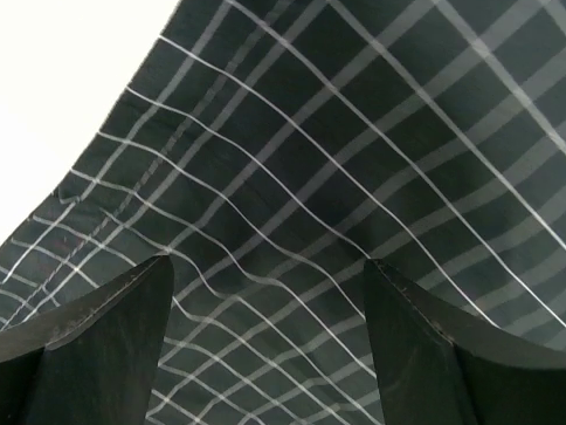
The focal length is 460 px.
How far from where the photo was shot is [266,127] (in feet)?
0.426

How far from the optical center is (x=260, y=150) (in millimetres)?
134

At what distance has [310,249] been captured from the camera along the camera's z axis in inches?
5.99

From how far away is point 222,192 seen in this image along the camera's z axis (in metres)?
0.142

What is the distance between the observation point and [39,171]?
0.150 metres

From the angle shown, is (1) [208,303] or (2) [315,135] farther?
(1) [208,303]

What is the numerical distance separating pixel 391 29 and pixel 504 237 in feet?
0.238

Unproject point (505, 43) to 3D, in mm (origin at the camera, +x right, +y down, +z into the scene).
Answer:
(55, -42, 112)

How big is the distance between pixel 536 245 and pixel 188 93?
0.376ft

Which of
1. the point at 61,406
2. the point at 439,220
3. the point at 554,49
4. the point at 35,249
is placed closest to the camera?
the point at 61,406

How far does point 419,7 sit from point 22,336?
0.111 meters

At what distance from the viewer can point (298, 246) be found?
15.2 cm

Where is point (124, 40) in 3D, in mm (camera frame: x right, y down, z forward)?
(-44, -47, 125)

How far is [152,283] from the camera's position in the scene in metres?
0.128

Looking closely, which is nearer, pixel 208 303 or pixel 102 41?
pixel 102 41

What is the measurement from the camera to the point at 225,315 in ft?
0.565

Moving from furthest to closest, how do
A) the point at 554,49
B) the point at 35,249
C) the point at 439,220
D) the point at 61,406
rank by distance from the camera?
the point at 35,249, the point at 439,220, the point at 554,49, the point at 61,406

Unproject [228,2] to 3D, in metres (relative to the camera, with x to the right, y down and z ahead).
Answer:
(-0.014, -0.053, 0.116)

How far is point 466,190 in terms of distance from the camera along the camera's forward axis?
133 mm

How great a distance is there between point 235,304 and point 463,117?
0.100 m

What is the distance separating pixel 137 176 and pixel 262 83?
5.0 centimetres

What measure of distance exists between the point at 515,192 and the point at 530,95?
0.029m

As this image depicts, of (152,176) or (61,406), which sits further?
(152,176)
